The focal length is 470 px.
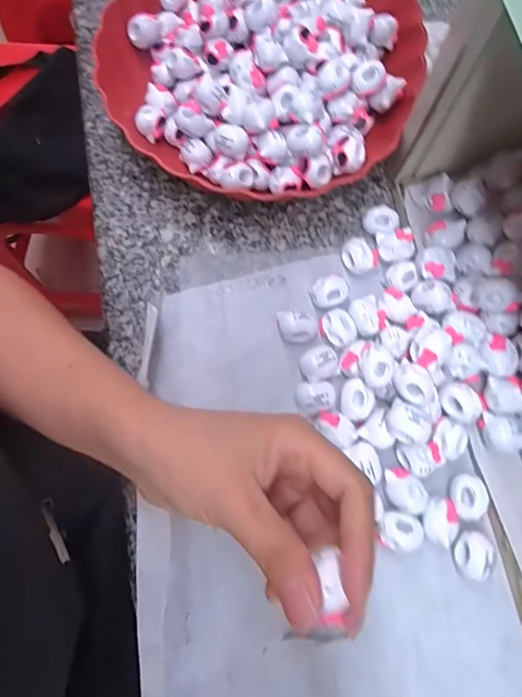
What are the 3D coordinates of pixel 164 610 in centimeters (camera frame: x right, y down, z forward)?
(-5.6, 14.8, 29.6)

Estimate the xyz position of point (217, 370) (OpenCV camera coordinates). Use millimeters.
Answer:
(-30, 13, 328)

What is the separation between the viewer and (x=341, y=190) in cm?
35.1

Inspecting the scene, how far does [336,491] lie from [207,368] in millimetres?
151

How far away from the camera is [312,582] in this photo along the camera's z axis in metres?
0.19

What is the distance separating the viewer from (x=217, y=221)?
34.6 centimetres

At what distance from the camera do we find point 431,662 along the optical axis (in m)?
0.29

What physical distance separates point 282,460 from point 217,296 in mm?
152

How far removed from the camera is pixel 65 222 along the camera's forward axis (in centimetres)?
68.6

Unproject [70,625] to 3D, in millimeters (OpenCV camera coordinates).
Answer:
(-98, 139, 262)

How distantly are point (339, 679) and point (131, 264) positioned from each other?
0.28 m

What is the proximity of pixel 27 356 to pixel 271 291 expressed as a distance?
0.16 meters

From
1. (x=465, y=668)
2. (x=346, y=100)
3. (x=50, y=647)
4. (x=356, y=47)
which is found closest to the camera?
(x=50, y=647)

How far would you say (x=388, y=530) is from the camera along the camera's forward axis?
0.954ft

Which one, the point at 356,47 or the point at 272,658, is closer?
the point at 272,658

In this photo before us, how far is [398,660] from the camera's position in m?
0.29

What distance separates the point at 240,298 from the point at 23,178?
45.0cm

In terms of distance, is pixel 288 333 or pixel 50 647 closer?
pixel 50 647

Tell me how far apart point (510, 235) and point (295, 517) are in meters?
0.21

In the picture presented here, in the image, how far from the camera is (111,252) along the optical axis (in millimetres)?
343

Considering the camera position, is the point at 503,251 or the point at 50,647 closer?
the point at 50,647

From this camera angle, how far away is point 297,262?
13.24 inches

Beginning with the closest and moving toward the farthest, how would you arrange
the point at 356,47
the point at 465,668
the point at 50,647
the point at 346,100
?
1. the point at 50,647
2. the point at 465,668
3. the point at 346,100
4. the point at 356,47
